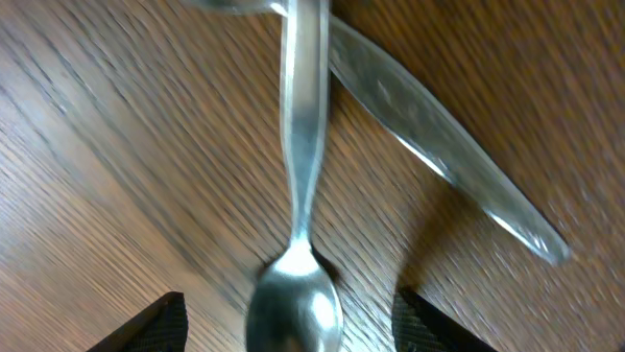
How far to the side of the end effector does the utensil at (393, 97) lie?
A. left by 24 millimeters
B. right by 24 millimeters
B

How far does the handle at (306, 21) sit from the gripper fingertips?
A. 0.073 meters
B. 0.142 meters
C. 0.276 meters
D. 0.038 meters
A

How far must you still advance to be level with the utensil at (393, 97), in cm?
0.6 centimeters

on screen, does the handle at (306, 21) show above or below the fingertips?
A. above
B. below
A

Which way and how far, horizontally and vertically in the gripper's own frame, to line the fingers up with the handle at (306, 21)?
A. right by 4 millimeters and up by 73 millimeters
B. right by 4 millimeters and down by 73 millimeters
A

